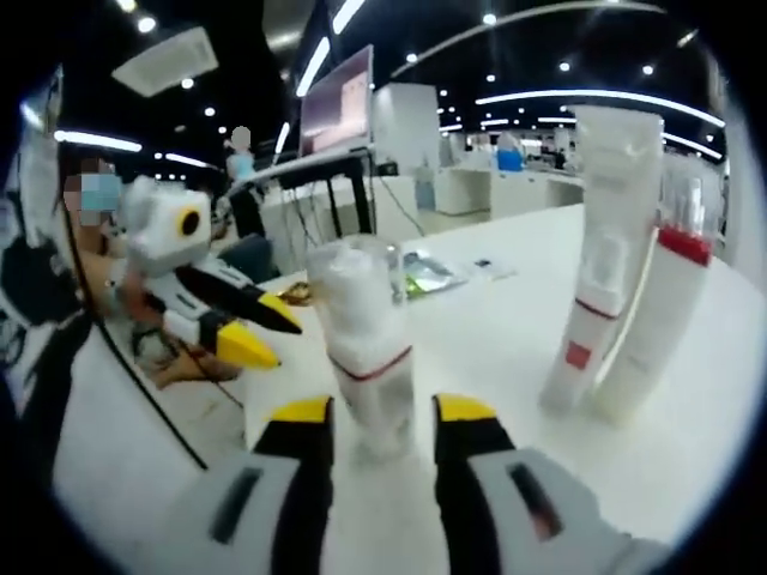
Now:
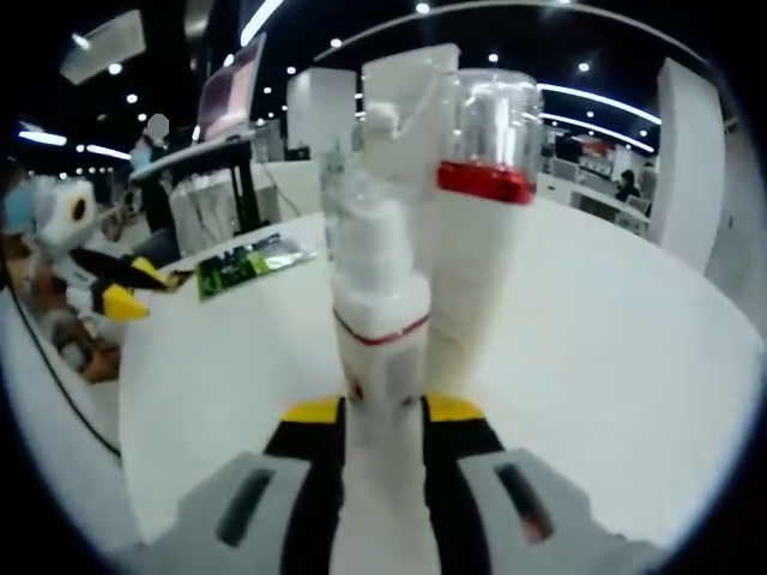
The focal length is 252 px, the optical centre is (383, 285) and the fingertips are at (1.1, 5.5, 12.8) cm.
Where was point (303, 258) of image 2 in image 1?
[456, 281]
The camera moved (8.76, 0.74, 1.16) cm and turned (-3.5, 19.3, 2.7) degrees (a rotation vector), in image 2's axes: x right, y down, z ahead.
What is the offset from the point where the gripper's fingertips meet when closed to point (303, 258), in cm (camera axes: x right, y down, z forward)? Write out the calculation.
In image 1: (456, 281)
Lens distortion: too large to triangulate
Depth by eye ≈ 32.0 cm
Right of the camera ≈ -10.6 cm
Down from the camera ≈ -3.6 cm
Offset = (right, down, depth) - fingertips = (-10.6, -3.6, 32.0) - (1.1, 5.5, 12.8) = (-11.7, -9.1, 19.2) cm
Would the fingertips close on that exact spot? no
